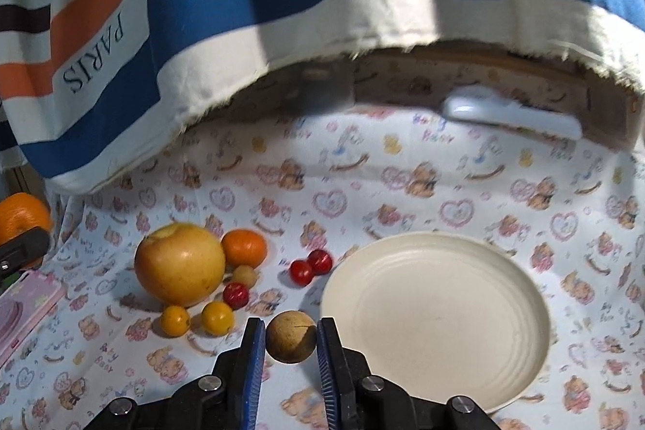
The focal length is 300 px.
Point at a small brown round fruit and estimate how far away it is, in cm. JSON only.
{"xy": [291, 332], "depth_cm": 11.7}
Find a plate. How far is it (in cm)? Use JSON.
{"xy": [445, 317], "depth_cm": 21.4}
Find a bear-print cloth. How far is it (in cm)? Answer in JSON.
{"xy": [216, 179], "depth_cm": 33.1}
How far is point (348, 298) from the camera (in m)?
0.24
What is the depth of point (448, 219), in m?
0.26
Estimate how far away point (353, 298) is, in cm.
24.3
